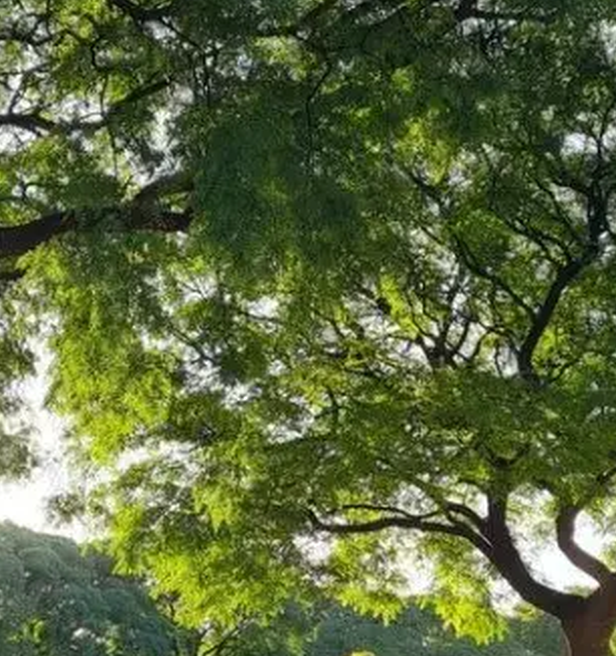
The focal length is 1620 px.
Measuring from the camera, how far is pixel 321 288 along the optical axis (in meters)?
17.6

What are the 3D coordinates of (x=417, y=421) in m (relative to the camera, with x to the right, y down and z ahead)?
(1.86, 1.59, 27.57)

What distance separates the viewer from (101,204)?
15.3 metres

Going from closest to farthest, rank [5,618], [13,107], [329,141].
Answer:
[329,141]
[13,107]
[5,618]

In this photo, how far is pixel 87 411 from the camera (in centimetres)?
2519

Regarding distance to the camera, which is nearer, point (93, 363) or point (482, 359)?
point (93, 363)

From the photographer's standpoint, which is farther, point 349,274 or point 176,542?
point 176,542

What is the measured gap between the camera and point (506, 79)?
1516 centimetres

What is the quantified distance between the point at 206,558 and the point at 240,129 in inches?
714

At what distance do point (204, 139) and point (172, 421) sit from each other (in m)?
16.8

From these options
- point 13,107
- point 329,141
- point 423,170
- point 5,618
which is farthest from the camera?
point 5,618

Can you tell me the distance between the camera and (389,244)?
873 inches

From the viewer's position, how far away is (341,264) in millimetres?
15847

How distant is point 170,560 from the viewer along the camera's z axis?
30873mm

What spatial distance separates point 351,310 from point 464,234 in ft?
8.91

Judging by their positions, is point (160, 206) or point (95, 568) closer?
point (160, 206)

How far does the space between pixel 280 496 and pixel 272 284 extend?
14.8 meters

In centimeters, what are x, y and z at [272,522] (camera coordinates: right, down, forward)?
(-65, 359, 2980)

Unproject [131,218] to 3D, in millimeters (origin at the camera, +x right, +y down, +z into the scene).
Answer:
(-1722, -1070, 15818)

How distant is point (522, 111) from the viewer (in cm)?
1996

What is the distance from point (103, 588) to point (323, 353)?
1258 inches

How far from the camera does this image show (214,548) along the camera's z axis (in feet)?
99.1

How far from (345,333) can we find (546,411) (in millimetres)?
6055
